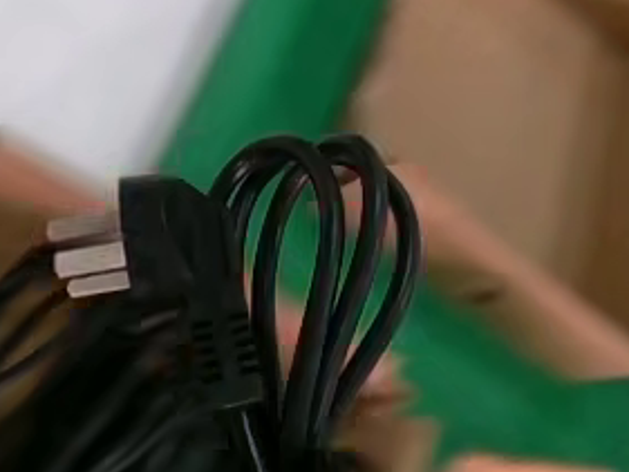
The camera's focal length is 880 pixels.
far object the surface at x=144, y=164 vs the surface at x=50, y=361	The surface at x=144, y=164.
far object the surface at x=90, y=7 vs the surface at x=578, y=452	The surface at x=578, y=452.
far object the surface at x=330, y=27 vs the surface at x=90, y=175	The surface at x=330, y=27.
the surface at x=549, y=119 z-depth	20.3 inches.
